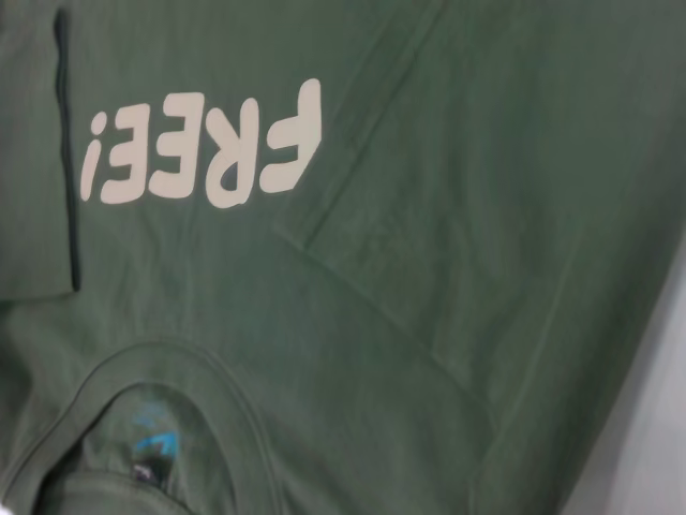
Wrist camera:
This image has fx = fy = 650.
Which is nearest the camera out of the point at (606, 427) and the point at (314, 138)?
point at (606, 427)
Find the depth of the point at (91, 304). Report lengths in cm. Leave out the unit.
35.9
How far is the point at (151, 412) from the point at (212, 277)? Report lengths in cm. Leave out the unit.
7.4
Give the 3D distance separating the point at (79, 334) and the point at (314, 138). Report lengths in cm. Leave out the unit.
18.3
